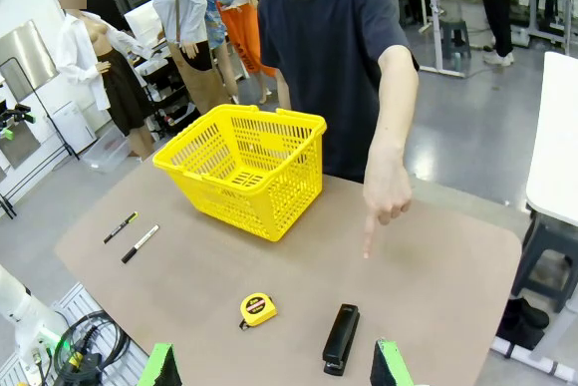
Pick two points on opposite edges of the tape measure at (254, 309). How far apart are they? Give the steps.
Real size ~ 5.9 cm
Edge pixels: (243, 315), (271, 301)
Size in pixels = sqrt((271 - 243)**2 + (315 - 301)**2) = 31 px
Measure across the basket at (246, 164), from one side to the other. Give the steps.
Real size ~ 27.6 cm
Edge pixels: (218, 219), (263, 112)
Size in pixels = sqrt((263 - 218)**2 + (219 - 112)**2) = 116 px
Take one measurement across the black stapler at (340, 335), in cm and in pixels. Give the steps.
Real size ~ 12.0 cm
Edge pixels: (330, 374), (349, 305)
Size in pixels = sqrt((349 - 330)**2 + (374 - 305)**2) = 72 px
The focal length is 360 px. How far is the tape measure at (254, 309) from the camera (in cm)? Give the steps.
Depth = focal length * real size / size in pixels = 360 * 5.9 / 31 = 68.5 cm
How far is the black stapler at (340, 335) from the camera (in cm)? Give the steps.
Depth = focal length * real size / size in pixels = 360 * 12.0 / 72 = 60.0 cm
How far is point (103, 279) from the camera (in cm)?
87.2
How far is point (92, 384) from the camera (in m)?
0.815
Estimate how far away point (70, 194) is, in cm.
308.3
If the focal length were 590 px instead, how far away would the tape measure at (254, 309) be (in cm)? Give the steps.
Depth = focal length * real size / size in pixels = 590 * 5.9 / 31 = 112.3 cm
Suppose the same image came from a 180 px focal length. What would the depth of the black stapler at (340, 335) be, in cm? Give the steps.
Depth = focal length * real size / size in pixels = 180 * 12.0 / 72 = 30.0 cm
